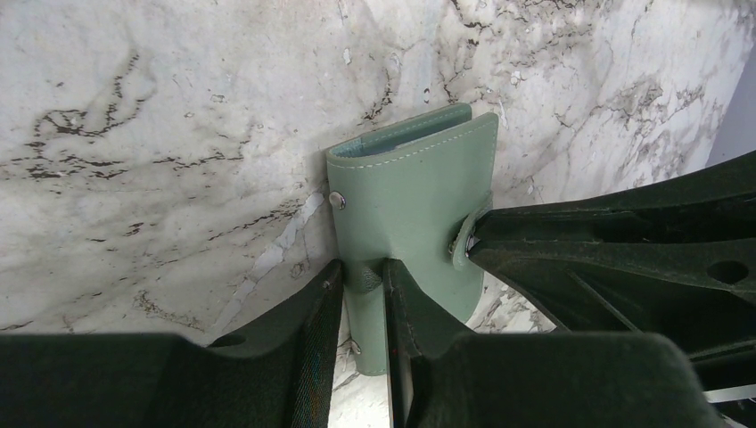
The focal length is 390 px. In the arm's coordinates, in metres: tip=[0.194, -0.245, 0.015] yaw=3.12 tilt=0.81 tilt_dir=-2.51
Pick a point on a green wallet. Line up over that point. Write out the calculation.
Green wallet: pixel (410, 171)
Where the gripper would land: (362, 267)
Error right in the image ≈ 0.012 m
Error up in the image ≈ 0.037 m
Image right, in the arm's axes = (cos(yaw), sin(yaw)) = (cos(3.12), sin(3.12)) = (-1.000, 0.022)
Image up, in the arm's axes = (-sin(yaw), cos(yaw)) = (-0.022, -1.000)
Move = error right · image right + error up · image up = 0.012 · (-1.000, 0.022) + 0.037 · (-0.022, -1.000) = (-0.013, -0.037) m
Goal = tip + move = (0.194, -0.245) + (-0.013, -0.037) = (0.181, -0.282) m
Length of the move = √((-0.013)² + (-0.037)²) = 0.039 m
Lined up to begin with (within 0.02 m)? 0.039 ≥ 0.02, so no
